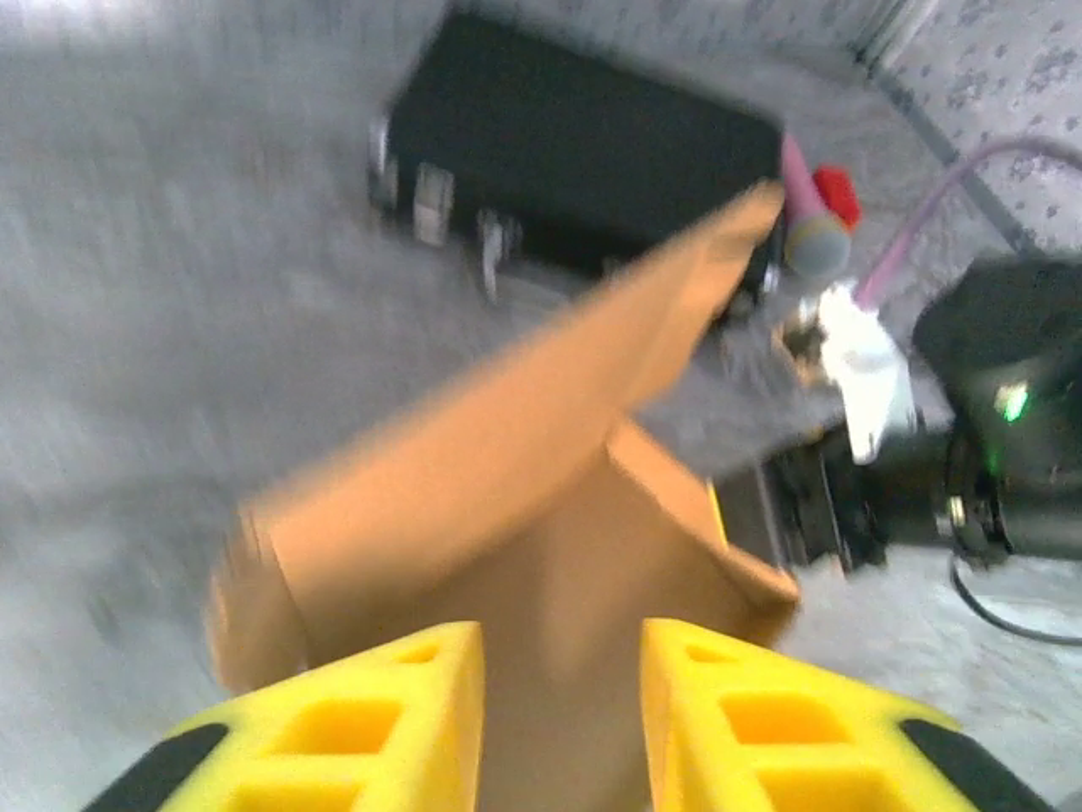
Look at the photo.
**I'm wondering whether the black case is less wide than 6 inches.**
Nope.

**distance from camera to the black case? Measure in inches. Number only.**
18.8

